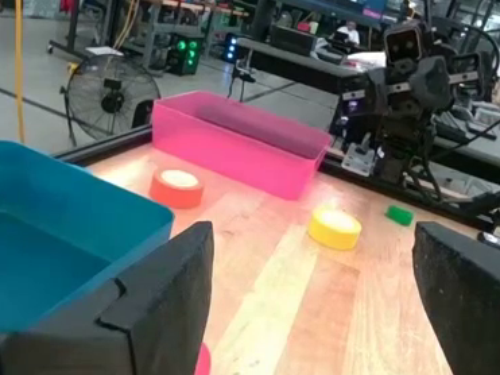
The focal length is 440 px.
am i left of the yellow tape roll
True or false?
true

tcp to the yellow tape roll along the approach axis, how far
approx. 13.9 in

